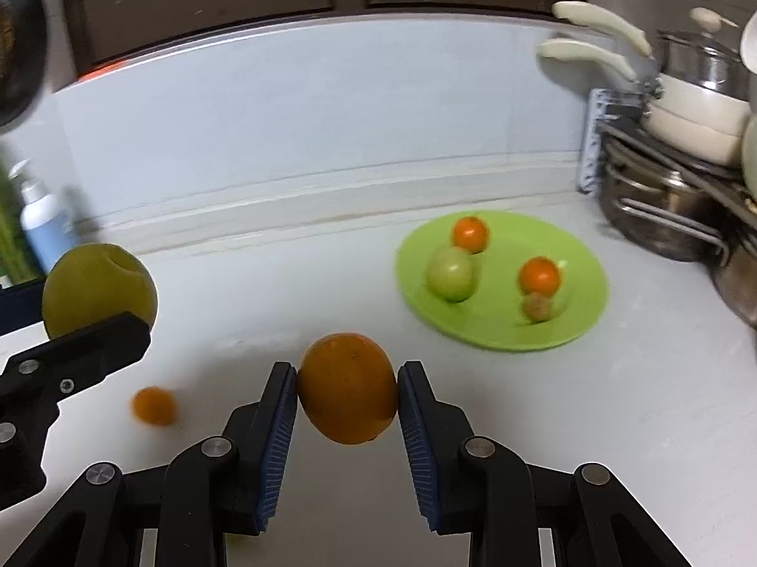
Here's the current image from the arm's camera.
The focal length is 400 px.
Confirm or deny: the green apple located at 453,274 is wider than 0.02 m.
yep

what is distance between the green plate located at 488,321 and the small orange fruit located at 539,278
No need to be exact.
0.06 m

